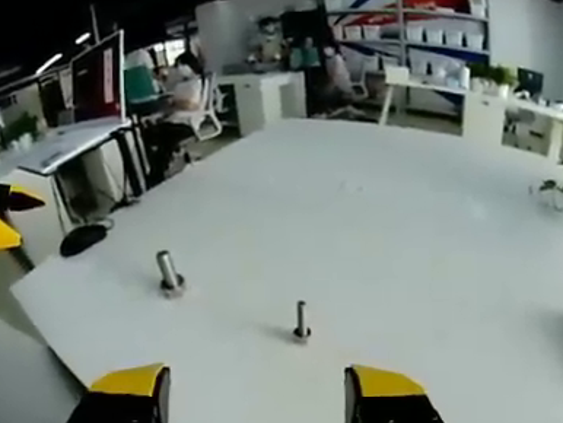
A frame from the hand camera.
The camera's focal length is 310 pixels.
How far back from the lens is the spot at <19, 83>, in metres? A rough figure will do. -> 3.57 metres
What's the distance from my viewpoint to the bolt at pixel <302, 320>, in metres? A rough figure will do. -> 0.32 metres
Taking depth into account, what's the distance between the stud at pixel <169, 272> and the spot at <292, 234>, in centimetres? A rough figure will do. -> 22 centimetres
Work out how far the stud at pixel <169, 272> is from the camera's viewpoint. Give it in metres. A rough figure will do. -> 0.39 metres
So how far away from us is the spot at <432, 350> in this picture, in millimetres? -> 293 millimetres
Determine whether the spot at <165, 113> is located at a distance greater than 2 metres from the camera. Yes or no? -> yes
